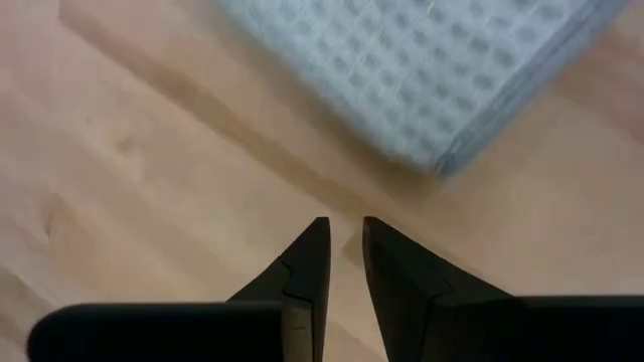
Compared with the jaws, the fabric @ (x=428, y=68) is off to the right.
